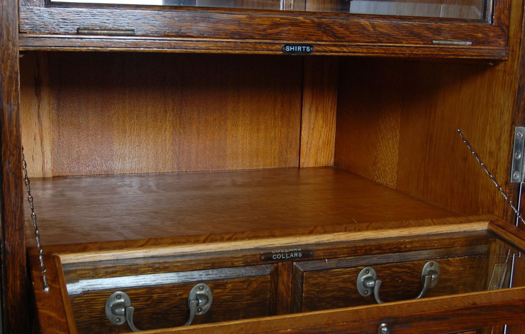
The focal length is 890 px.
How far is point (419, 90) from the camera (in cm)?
140.1
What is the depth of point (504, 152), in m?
1.23
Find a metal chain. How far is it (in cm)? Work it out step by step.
Position in the image: (34, 223)
Opposite edges: (22, 146), (47, 290)
Size in the image = √((47 − 22)² + (290 − 146)²) = 146 px
Physical size ≈ 16.8 cm
Depth = focal length × physical size ÷ size in the image = 890 × 16.8 ÷ 146 = 102.4 cm
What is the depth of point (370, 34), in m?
1.15
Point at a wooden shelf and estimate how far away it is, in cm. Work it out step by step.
Position in the image: (211, 205)
Opposite edges: (25, 208), (453, 214)
Size in the image = √((453 − 25)² + (214 − 208)²) = 428 px
Physical size ≈ 64.4 cm
Depth = focal length × physical size ÷ size in the image = 890 × 64.4 ÷ 428 = 133.9 cm
